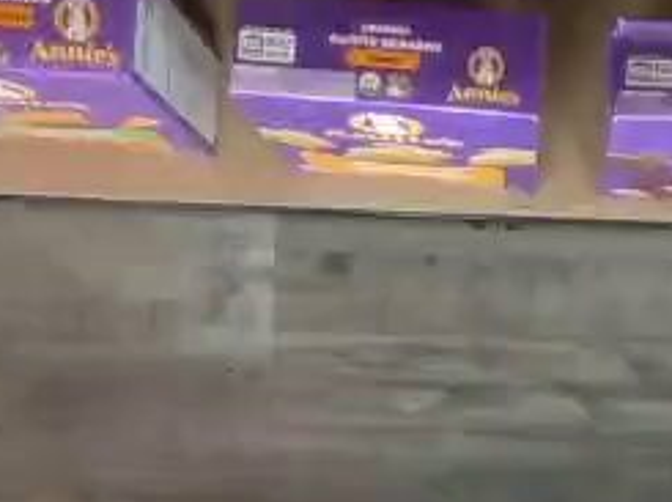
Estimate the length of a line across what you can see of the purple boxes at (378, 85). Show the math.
Real size ≈ 13.7 cm
Endpoints: (234, 73), (540, 100)
Size in pixels = sqrt((540 - 234)^2 + (100 - 73)^2) = 307 px
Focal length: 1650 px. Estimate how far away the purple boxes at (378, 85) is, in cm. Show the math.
Depth = focal length * real size / size in pixels = 1650 * 13.7 / 307 = 73.6 cm
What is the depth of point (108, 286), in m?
1.026
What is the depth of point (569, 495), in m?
1.017
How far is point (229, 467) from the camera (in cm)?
102.5
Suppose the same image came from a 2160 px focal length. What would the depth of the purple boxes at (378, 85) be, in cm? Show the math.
Depth = focal length * real size / size in pixels = 2160 * 13.7 / 307 = 96.4 cm
